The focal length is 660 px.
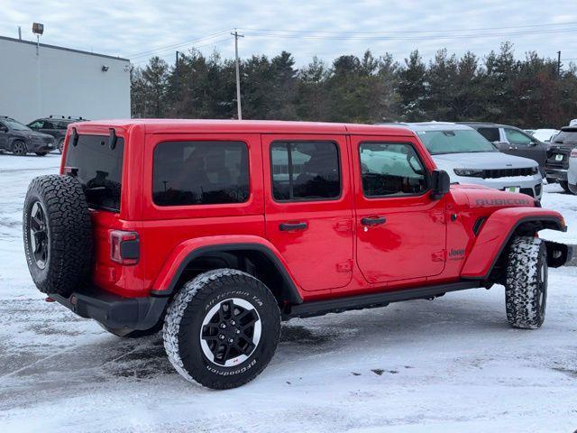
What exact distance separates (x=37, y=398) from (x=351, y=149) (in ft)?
8.94

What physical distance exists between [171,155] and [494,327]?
3.31 m

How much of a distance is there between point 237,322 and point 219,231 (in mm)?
601

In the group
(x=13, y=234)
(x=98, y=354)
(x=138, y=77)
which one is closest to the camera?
(x=98, y=354)

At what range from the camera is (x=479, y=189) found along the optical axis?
5762mm

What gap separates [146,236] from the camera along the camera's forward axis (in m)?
4.02

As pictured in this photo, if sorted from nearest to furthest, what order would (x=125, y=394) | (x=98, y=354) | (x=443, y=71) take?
(x=125, y=394), (x=98, y=354), (x=443, y=71)

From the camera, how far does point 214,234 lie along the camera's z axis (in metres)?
4.26

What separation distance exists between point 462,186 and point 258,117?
176 feet

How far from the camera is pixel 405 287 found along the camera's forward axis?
5207 millimetres

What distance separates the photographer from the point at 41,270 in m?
4.44

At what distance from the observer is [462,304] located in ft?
21.9

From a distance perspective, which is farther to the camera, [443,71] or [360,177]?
[443,71]

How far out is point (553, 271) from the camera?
317 inches

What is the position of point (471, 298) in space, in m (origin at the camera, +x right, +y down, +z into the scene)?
(1.91, 0.85, 6.90)

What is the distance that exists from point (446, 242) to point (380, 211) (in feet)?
2.44

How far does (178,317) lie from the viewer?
13.4 ft

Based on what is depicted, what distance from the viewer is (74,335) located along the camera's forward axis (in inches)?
218

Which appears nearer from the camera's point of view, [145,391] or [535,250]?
[145,391]

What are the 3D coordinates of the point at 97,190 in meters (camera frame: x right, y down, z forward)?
(-1.26, -0.17, 4.36)

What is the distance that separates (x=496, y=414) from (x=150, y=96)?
64.9 m

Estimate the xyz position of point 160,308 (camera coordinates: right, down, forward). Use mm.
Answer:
(-793, 565, 4074)
